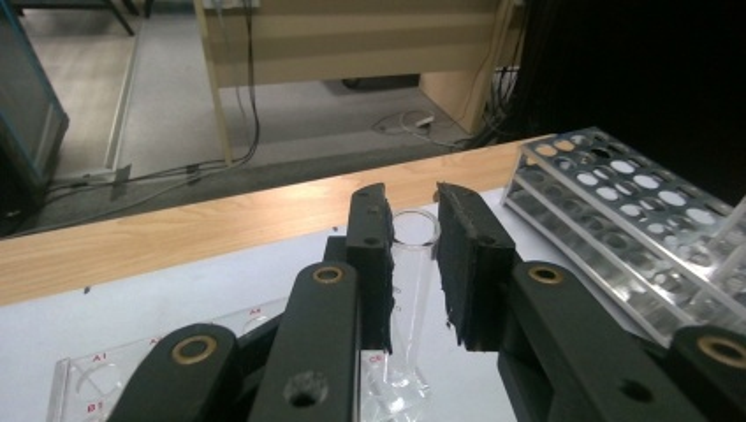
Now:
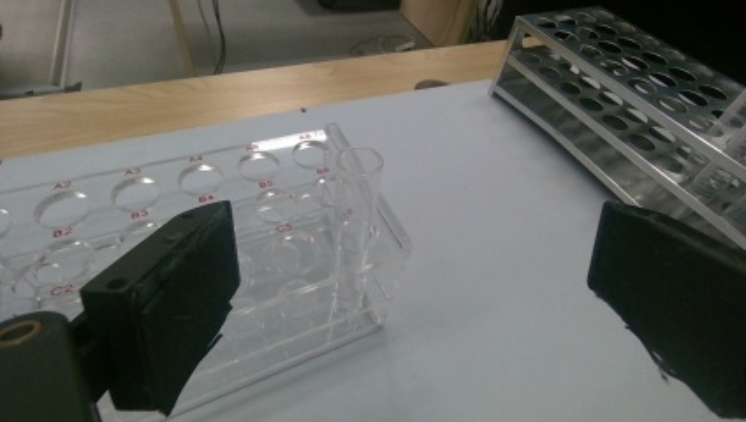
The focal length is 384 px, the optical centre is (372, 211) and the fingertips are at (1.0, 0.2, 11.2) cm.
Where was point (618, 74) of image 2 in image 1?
[612, 200]
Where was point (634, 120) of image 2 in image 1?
[629, 240]
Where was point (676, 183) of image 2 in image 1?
[673, 303]
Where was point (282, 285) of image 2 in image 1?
out of view
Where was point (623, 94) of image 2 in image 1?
[616, 219]
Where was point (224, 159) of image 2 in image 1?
[276, 308]
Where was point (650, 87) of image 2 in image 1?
[640, 211]
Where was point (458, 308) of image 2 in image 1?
out of view
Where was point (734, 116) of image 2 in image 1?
[721, 242]
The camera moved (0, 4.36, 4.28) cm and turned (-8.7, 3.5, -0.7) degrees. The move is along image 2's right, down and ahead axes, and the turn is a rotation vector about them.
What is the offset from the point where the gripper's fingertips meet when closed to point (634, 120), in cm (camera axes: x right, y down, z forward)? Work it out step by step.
Same point in image 1: (629, 240)
Lens distortion: small
Without the rotation = (629, 240) rotated by (8.7, -3.5, 0.7) degrees = (596, 184)
Parallax in y = 184 - 120 = 64 px
Pixels from centre = 184 - 211 = -27 px
Depth = (focal length * move down - pixels from centre * move ahead) / parallax = (384 * 4.36 - (-27) * 4.28) / 64 = (1674.24 - (-115.56)) / 64 = 1789.8 / 64 = 28.0 cm
Right of the camera: about 19.3 cm
Down from the camera: about -6.7 cm
Offset = (right, down, depth) - fingertips = (19.3, -6.7, 28.0) - (1.0, 0.2, 11.2) = (18.3, -6.9, 16.8) cm
Between the fingers? no
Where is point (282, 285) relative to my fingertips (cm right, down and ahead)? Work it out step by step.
Same point in image 1: out of view, so can't triangulate
Depth: about 13.1 cm
Right of the camera = (x - centre x) * depth / focal length = (282 - 372) * 13.1 / 384 = -3.1 cm
Down from the camera = (y - centre y) * depth / focal length = (285 - 211) * 13.1 / 384 = 2.5 cm
Offset = (right, down, depth) - fingertips = (-3.1, 2.5, 13.1) - (1.0, 0.2, 11.2) = (-4.1, 2.3, 1.9) cm
Between the fingers? no
